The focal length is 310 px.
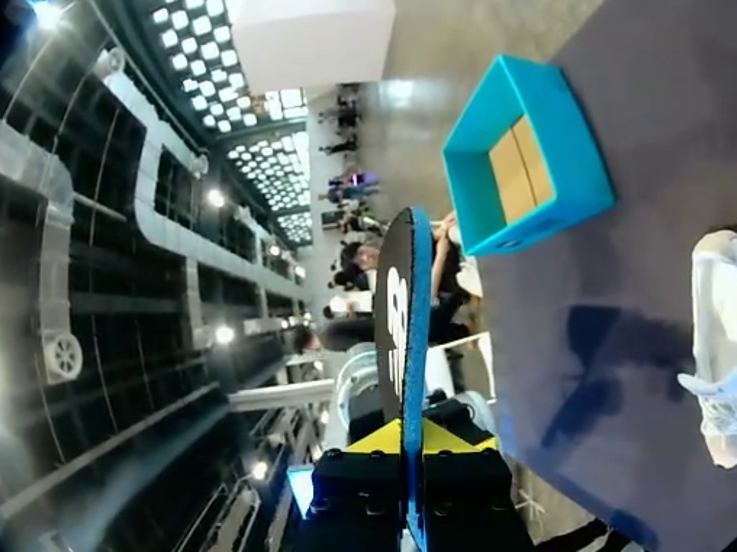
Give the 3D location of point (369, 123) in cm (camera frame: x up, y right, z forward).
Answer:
(367.3, -9.2, 673.1)

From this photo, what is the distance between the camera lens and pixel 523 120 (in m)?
0.564

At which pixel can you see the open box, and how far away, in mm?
(527, 155), 579 mm

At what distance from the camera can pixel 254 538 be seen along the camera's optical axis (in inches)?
177.09

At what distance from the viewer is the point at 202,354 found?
5714mm

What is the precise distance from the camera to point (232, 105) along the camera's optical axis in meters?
5.988

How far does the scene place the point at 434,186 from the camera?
11.664 ft

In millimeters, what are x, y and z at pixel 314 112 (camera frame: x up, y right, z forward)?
(4200, -1510, 6969)

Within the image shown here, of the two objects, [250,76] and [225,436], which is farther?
[225,436]

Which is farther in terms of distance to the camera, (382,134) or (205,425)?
(382,134)

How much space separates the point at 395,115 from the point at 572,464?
5.455m

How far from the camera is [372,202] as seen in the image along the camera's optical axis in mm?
7361

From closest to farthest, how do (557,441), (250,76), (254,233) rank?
1. (557,441)
2. (250,76)
3. (254,233)

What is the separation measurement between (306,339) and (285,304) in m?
1.131

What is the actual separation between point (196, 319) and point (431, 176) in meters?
5.372

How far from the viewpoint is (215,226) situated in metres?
7.007

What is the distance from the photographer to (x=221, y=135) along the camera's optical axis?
22.703 feet

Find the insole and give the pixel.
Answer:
(408, 302)

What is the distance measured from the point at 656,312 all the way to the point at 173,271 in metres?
6.723

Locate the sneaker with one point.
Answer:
[727, 345]
